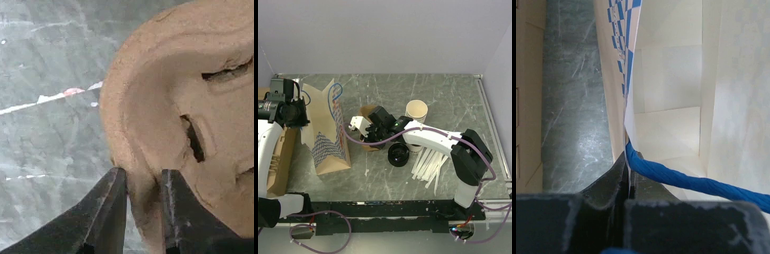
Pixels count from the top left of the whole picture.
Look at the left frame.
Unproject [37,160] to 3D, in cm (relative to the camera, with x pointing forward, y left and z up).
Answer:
(23.0, 4.5, -1.7)

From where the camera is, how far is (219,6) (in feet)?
0.441

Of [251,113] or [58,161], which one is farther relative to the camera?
[58,161]

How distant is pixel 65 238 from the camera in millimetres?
88

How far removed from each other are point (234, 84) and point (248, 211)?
52 mm

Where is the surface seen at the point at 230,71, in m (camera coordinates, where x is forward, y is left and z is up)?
(0.180, -0.043, 0.023)

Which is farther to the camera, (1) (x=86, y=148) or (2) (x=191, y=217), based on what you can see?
(1) (x=86, y=148)

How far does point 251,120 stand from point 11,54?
0.384 ft

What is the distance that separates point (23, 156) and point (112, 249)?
13.0 centimetres

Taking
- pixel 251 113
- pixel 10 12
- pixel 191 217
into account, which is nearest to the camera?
pixel 191 217

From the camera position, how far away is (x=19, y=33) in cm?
21.6

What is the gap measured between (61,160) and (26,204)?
3.0 centimetres

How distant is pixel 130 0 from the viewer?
0.212 m

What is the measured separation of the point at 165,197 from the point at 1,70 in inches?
5.26

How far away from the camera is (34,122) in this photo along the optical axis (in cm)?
22.5

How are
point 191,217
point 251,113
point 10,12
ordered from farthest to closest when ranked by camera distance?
point 10,12, point 251,113, point 191,217

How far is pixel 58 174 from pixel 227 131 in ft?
0.305

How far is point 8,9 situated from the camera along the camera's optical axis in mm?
213

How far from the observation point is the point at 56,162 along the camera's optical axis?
0.230 meters

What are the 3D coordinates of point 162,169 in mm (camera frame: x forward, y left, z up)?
(149, -12, -14)

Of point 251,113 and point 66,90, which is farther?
point 66,90

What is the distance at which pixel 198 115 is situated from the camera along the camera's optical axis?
18.4 centimetres

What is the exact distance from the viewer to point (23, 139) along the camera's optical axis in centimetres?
22.7
